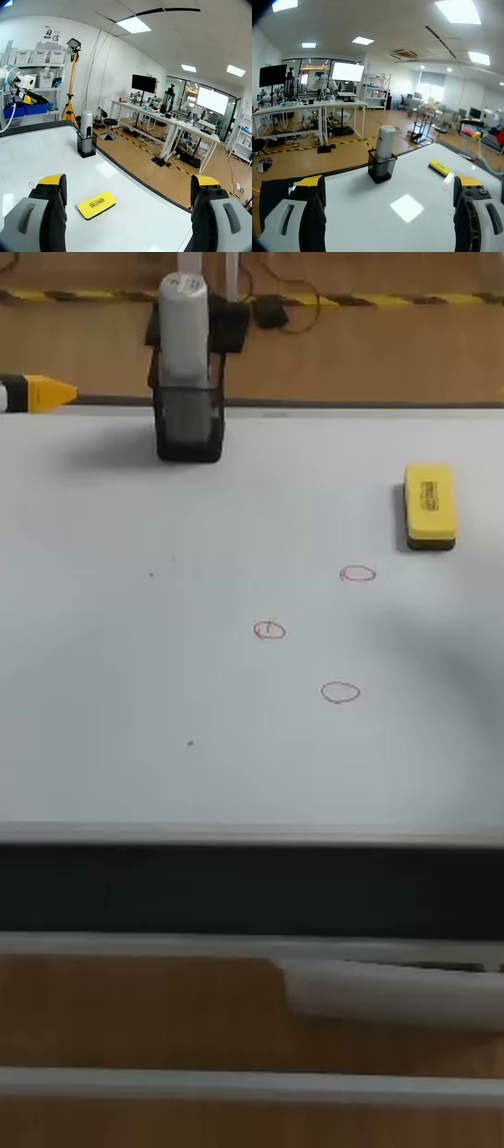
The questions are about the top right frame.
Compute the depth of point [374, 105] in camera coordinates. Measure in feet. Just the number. 17.1
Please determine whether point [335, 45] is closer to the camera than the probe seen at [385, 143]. nope
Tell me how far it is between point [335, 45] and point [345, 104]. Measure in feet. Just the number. 11.5
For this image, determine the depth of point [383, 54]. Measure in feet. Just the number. 13.8
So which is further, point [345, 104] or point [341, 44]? point [341, 44]
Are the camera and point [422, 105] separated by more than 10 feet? nope
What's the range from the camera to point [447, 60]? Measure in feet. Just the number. 9.5
